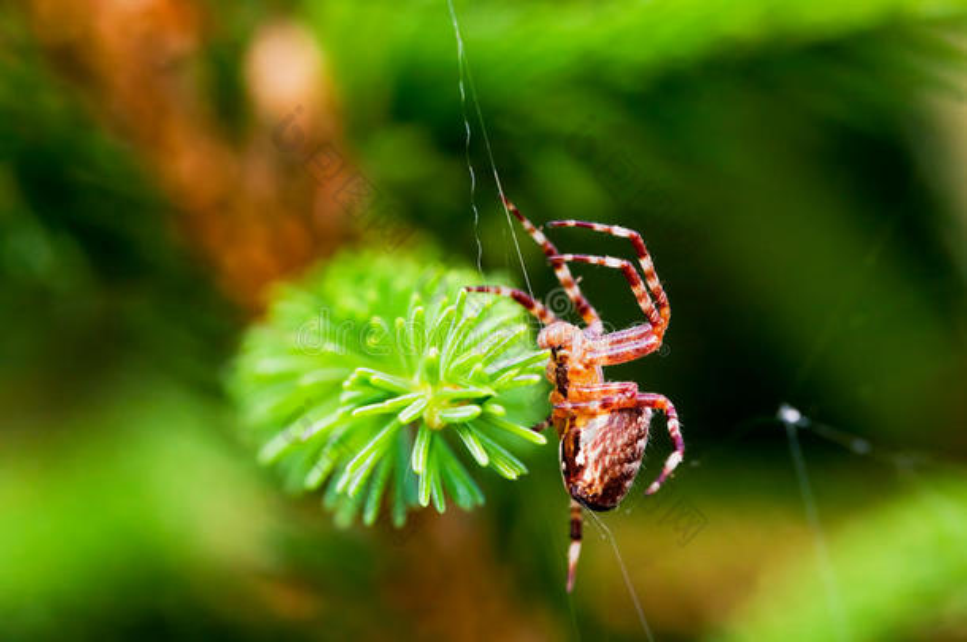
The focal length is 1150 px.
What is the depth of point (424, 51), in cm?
9.4
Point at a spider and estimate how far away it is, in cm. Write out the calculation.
Position in the image: (584, 384)
Edge pixels: (571, 590), (587, 222)
Size in the image = √((587 - 571)² + (590 - 222)²) = 368 px
Physical size ≈ 2.6 cm
Distance = focal length · physical size / size in the image = 1150 · 2.6 / 368 = 8.1 cm
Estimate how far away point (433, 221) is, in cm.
10.1
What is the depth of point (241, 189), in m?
0.095
